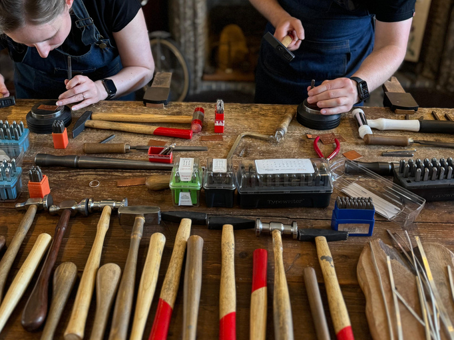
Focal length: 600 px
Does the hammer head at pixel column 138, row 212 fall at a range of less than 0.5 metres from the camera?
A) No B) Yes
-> A)
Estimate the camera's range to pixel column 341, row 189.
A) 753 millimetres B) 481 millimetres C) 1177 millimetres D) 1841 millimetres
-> C)
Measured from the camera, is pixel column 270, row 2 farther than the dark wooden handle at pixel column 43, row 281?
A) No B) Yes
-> B)
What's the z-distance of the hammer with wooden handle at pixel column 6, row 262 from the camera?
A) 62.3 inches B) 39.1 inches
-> B)
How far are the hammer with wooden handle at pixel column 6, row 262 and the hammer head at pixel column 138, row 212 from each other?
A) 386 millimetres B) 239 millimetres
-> B)
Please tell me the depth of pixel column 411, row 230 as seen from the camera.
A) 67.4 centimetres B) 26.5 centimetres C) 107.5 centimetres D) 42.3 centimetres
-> C)
